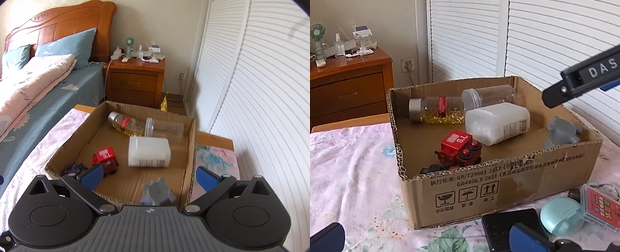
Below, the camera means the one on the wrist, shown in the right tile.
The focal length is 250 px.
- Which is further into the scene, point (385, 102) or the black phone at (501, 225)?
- point (385, 102)
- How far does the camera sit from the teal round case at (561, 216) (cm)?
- around 25.9 cm
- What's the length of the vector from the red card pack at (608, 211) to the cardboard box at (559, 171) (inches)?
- around 3.3 in
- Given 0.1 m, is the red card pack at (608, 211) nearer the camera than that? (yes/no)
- no
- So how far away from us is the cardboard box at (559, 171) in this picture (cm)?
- around 28.5 cm
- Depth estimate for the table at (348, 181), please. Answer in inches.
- around 12.6 in
